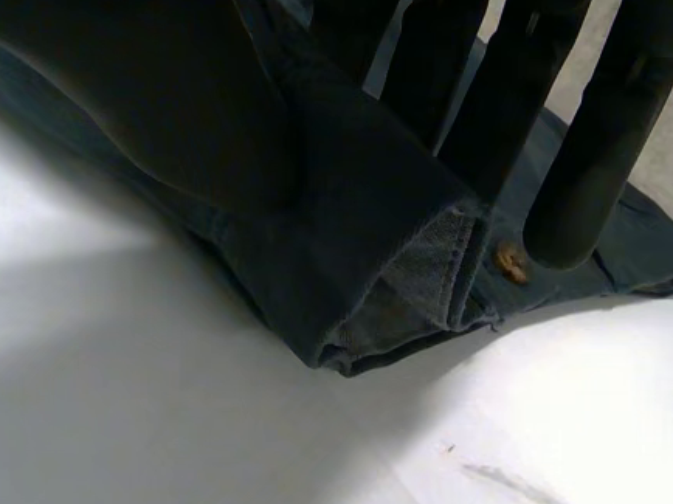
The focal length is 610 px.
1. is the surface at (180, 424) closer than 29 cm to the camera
Yes
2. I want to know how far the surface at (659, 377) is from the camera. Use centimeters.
27.6 cm
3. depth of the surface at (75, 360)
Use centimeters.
12.6 cm
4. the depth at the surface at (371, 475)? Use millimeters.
144 mm
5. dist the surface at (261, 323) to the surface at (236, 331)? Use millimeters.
8 mm
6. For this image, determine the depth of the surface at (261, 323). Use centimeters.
16.0 cm
